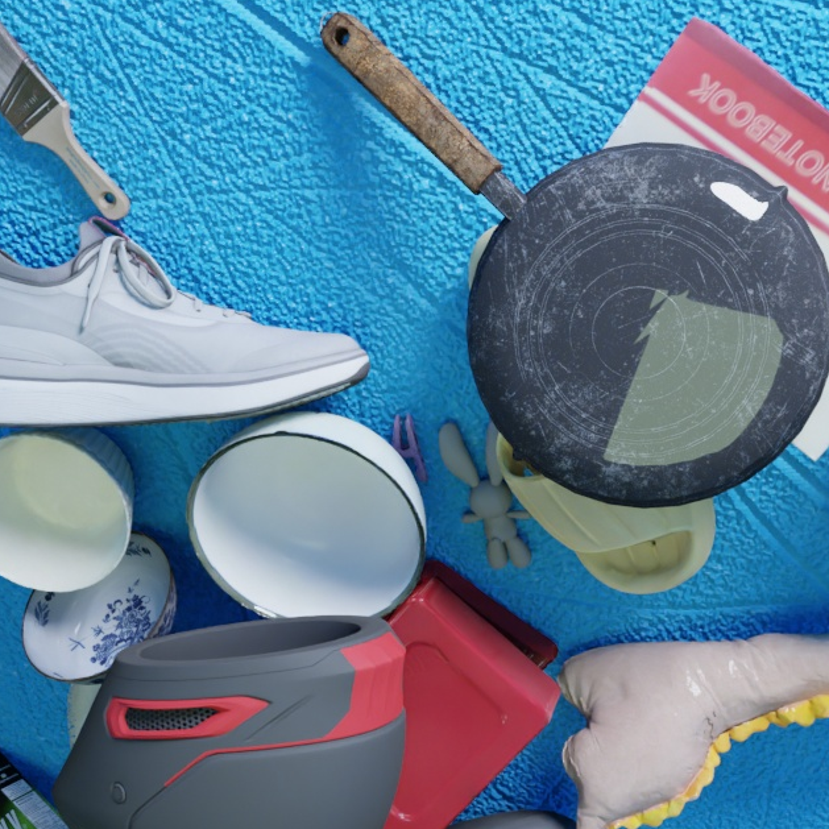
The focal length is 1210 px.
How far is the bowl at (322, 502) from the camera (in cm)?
78.1
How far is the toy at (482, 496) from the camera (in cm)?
79.8
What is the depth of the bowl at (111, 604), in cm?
83.0
